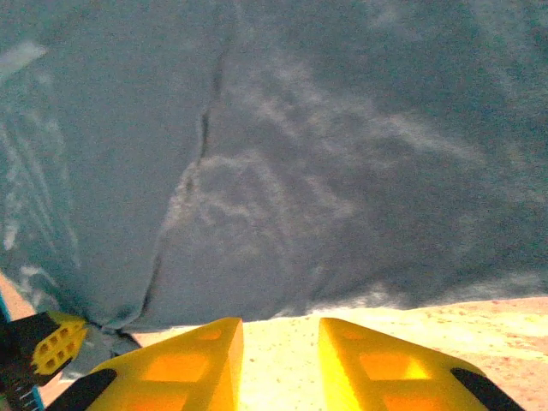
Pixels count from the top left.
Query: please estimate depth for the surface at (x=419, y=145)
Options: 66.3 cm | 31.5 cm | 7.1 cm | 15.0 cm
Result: 15.0 cm
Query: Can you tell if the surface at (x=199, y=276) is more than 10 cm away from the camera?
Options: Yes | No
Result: Yes
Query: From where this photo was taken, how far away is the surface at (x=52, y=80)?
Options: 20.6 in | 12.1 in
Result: 12.1 in
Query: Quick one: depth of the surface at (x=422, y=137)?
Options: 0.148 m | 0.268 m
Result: 0.148 m
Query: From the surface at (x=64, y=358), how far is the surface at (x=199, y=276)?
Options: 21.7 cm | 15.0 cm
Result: 21.7 cm
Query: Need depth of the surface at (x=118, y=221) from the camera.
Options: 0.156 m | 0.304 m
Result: 0.304 m
